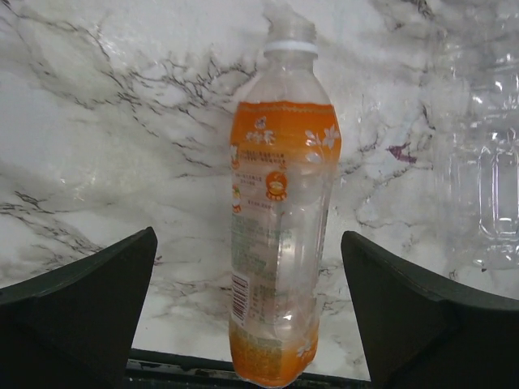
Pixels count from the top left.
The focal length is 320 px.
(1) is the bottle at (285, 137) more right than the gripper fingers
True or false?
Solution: True
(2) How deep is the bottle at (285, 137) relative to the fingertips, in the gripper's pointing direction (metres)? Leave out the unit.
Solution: 0.045
